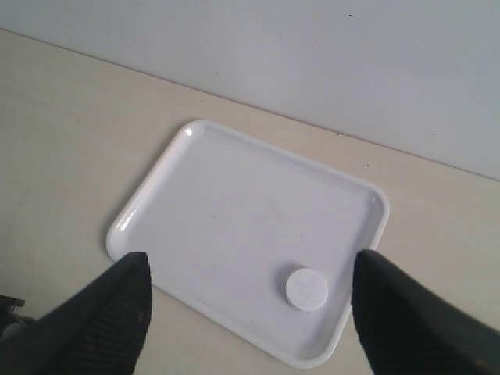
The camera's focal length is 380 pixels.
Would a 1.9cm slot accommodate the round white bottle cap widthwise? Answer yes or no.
no

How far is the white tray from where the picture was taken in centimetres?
~42.6cm

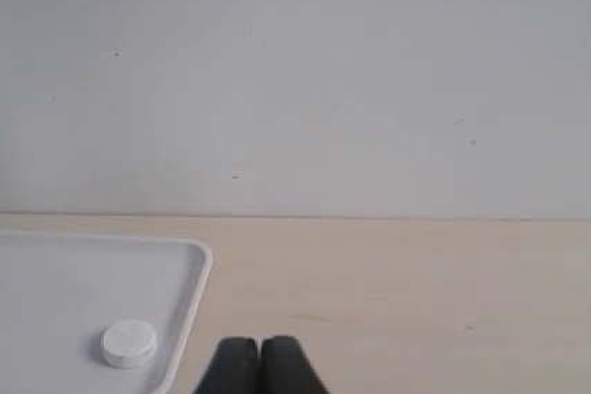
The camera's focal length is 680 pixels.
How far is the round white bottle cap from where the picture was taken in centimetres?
~50.7cm

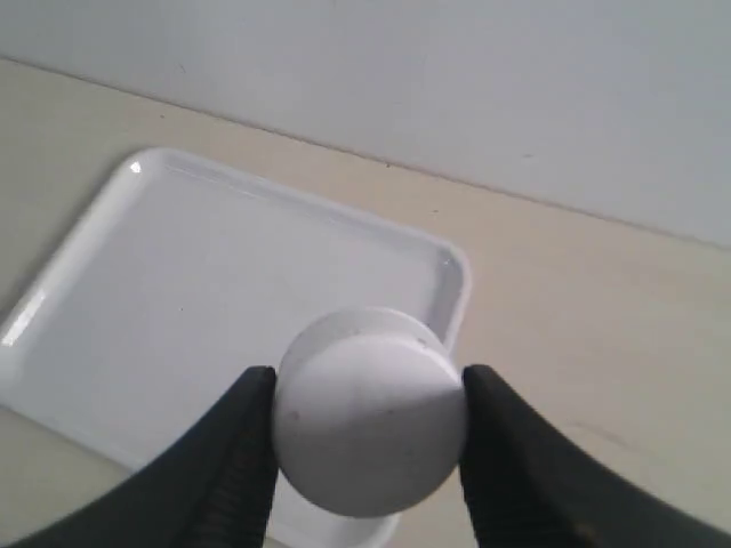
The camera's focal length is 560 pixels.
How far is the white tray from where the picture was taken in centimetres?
~37.1cm

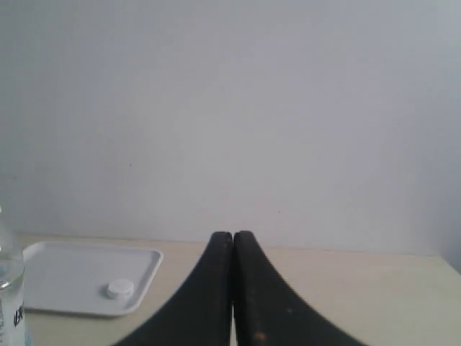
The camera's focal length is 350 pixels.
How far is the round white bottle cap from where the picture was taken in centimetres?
~57.2cm

